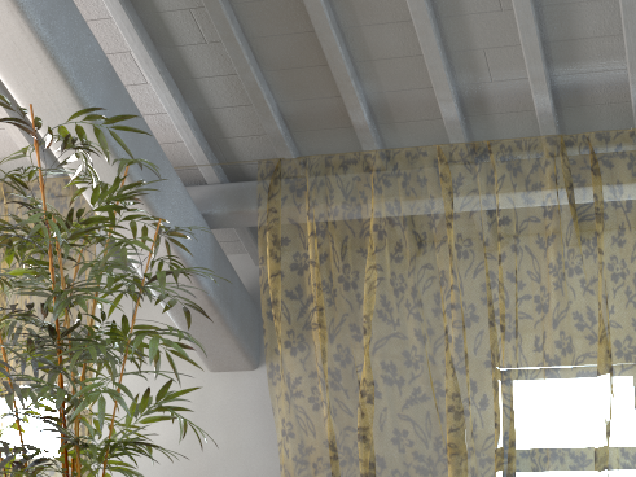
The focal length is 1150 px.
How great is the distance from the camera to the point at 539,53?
15.7 ft

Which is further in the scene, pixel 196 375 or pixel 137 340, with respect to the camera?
pixel 196 375

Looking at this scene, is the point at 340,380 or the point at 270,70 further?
the point at 340,380

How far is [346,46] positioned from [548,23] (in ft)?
2.92

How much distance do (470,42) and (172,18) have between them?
1.30 meters

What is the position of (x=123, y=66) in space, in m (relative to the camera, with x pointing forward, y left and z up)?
(5.35, 0.88, 0.79)

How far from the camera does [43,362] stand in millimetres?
4142

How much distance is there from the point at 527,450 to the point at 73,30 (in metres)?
7.51

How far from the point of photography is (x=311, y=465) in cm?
1102

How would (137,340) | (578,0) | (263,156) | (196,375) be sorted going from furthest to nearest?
(196,375)
(263,156)
(578,0)
(137,340)

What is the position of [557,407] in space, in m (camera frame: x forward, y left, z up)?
(10.72, -2.26, -1.60)

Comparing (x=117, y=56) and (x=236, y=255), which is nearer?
(x=117, y=56)

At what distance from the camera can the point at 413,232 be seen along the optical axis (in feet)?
39.2

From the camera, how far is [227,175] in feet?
19.3

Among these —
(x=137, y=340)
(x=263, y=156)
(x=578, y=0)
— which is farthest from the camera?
(x=263, y=156)

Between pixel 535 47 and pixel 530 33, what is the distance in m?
0.08

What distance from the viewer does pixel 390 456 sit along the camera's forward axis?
11285mm

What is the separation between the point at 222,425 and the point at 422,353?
545cm

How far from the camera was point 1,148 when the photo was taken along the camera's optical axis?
19.6 feet

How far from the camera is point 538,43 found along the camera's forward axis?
4.75 meters

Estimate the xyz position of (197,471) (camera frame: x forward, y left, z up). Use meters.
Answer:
(6.28, 0.64, -1.25)

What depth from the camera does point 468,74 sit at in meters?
5.05

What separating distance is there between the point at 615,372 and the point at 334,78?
21.3 feet
